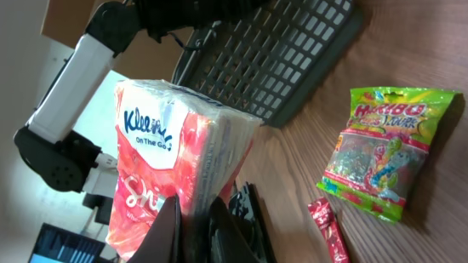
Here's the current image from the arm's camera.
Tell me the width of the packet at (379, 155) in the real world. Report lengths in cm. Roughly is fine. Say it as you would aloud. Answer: eleven centimetres
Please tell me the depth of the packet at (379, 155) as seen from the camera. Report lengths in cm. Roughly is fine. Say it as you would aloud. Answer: thirty-six centimetres
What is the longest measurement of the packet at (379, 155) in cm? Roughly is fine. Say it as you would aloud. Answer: eighteen centimetres
